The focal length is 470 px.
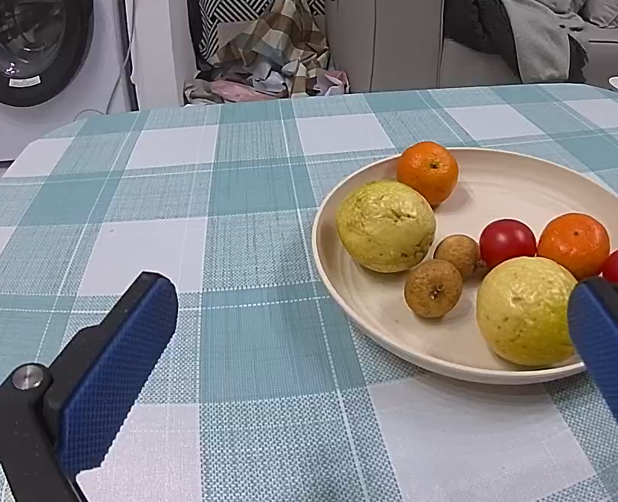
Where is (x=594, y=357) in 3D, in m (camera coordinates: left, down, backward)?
(-0.064, 0.029, -0.093)

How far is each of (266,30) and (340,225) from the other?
149.7cm

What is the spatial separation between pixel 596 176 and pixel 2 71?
138.8cm

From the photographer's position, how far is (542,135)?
1.269 ft

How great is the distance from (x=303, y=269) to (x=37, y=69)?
1.222 metres

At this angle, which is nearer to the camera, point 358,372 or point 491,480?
point 491,480

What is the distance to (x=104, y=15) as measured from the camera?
41.71 inches

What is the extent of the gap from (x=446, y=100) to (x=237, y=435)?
40.0cm

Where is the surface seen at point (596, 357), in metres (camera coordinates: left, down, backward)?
(-0.064, 0.028, -0.092)

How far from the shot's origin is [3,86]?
1.069m

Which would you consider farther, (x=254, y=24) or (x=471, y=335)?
(x=254, y=24)

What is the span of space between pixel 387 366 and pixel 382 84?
3.320 ft

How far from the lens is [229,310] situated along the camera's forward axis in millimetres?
246

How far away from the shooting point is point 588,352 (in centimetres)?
9.7

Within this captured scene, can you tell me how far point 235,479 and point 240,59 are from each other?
165.5 centimetres

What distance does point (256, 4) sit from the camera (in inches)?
61.09

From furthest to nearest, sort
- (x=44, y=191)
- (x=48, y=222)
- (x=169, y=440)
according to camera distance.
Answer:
1. (x=44, y=191)
2. (x=48, y=222)
3. (x=169, y=440)

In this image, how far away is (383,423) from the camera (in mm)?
189

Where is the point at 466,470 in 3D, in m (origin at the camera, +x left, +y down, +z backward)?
(-0.058, 0.091, -0.166)

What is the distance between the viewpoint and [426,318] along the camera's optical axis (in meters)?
0.229

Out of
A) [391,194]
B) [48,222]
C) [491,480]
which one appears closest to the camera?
[491,480]

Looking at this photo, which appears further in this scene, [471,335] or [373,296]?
[373,296]

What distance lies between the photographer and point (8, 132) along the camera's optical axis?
47.57 inches
